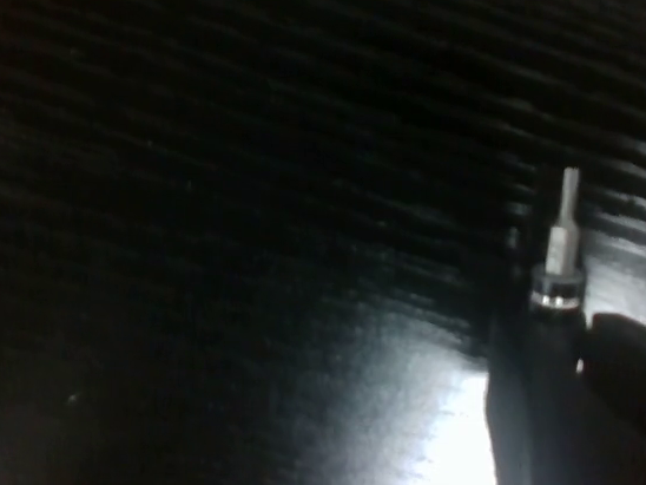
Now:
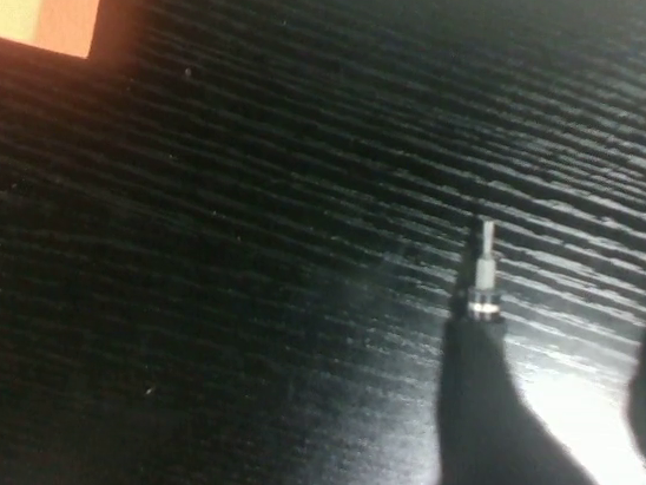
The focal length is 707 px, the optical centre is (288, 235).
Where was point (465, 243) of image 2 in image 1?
[537, 188]
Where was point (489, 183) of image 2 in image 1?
[587, 93]
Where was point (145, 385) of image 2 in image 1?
[66, 390]
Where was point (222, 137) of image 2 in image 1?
[154, 22]
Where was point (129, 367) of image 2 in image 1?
[40, 366]
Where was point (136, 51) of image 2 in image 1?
out of view
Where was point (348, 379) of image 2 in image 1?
[355, 383]
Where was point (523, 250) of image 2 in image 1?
[633, 200]
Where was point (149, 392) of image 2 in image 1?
[72, 399]
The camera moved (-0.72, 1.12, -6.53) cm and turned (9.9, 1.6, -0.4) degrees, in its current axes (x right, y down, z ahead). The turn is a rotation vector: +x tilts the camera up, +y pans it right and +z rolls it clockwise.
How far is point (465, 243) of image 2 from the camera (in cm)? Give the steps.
Match in image 1: (537, 188)
Lens distortion: small
Corrected for the turn = (537, 188) rotated by (-9.9, -1.6, 0.4) degrees = (516, 312)
Shift in y = 312 - 243 = 69 px
Pixels from centre = 312 - 235 = 77 px
Depth = (focal length * move down - pixels from centre * move ahead) / shift = (707 * 1.12 - 77 * (-6.53)) / 69 = (791.84 - (-502.81)) / 69 = 1294.65 / 69 = 18.8 cm
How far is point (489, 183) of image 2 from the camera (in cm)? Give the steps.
Match in image 1: (587, 93)
Lens distortion: small
Corrected for the turn = (587, 93) rotated by (-9.9, -1.6, 0.4) degrees = (559, 220)
Shift in x = 559 - 489 = 70 px
Pixels from centre = 559 - 288 = 271 px
Depth = (focal length * move right - pixels from centre * move ahead) / shift = (707 * (-0.72) - 271 * (-6.53)) / 70 = (-509.04 - (-1769.63)) / 70 = 1260.59 / 70 = 18.0 cm
